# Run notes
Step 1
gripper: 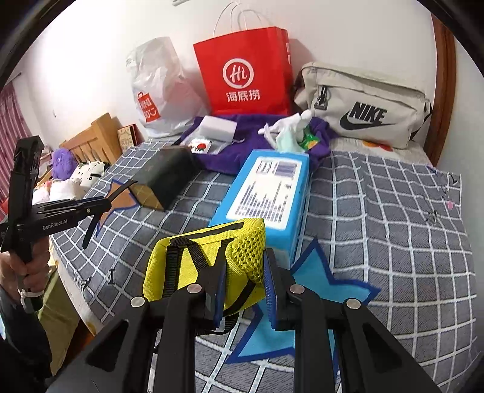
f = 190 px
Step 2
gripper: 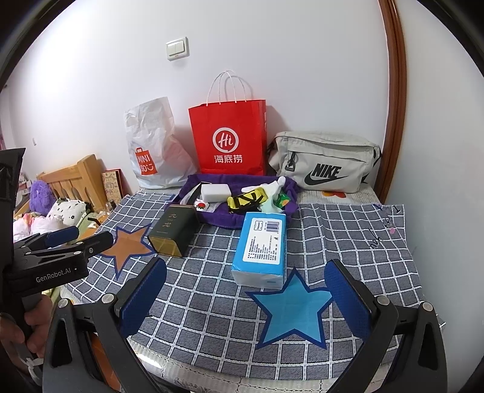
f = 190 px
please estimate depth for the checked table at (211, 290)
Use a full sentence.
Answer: Measured from the camera, the checked table at (211, 290) is 12.8 inches away.
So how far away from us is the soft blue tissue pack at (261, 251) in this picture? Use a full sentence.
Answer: The z-distance from the camera to the soft blue tissue pack at (261, 251) is 12.9 inches.
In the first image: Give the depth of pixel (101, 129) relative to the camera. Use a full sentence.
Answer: The photo places pixel (101, 129) at a depth of 28.5 inches.
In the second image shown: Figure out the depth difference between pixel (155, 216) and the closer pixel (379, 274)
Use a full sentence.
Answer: The distance from the camera to pixel (155, 216) minus the distance to pixel (379, 274) comes out to 8.7 inches.
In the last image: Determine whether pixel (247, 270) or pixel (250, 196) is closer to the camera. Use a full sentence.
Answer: In the comparison between pixel (247, 270) and pixel (250, 196), the closer to the camera is pixel (247, 270).
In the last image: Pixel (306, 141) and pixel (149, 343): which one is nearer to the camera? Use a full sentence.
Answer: Between pixel (149, 343) and pixel (306, 141), the nearer to the camera turns out to be pixel (149, 343).
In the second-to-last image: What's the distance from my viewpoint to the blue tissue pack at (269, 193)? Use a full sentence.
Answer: In camera coordinates, the blue tissue pack at (269, 193) has a depth of 8.3 inches.
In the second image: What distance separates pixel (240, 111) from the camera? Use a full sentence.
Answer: The scene depth at pixel (240, 111) is 19.8 inches.
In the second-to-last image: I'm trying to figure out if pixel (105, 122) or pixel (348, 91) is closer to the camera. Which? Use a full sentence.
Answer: Of pixel (348, 91) and pixel (105, 122), the one nearer the lens is pixel (348, 91).
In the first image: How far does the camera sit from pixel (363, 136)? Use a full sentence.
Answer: The distance from the camera to pixel (363, 136) is 14.2 inches.
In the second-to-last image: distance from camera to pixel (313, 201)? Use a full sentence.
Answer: From where the picture was taken, pixel (313, 201) is about 10.4 inches away.
